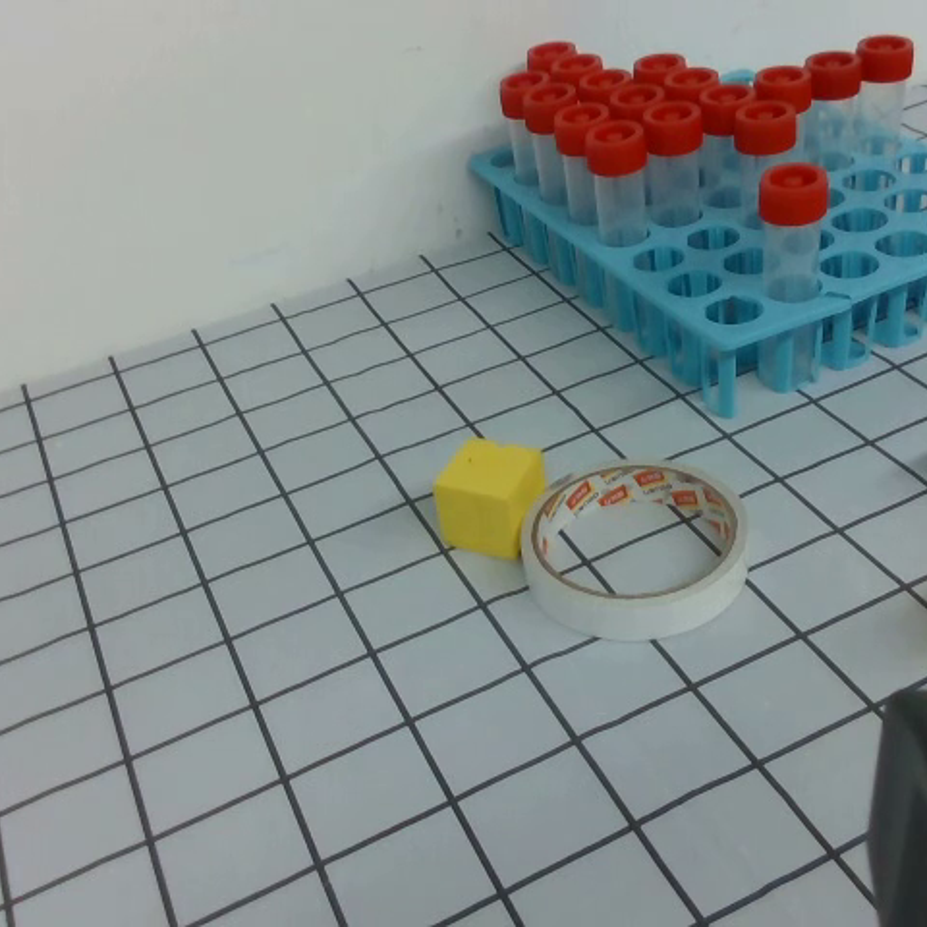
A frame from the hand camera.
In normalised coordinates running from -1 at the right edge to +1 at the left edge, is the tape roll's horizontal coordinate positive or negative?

negative

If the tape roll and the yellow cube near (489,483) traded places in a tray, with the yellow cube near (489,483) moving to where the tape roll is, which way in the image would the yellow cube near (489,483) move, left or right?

right

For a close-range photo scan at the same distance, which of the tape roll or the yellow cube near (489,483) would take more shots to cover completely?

the tape roll

